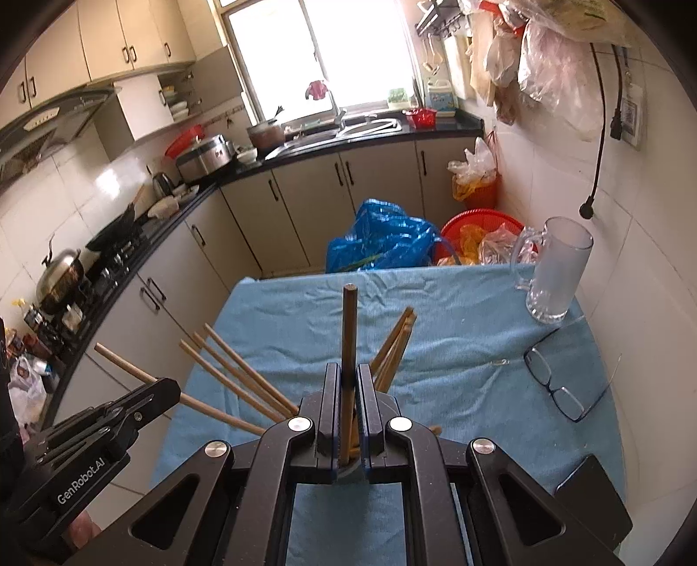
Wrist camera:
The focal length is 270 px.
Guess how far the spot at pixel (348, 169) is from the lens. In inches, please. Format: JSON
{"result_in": 49.1}

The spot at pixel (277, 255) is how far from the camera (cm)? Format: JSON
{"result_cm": 168.7}

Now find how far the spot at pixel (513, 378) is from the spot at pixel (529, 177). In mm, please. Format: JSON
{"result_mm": 707}

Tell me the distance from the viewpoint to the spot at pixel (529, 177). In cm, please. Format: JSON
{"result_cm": 67.8}

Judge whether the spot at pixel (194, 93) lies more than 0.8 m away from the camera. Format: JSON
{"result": true}

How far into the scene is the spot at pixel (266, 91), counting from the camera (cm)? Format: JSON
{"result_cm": 148.0}

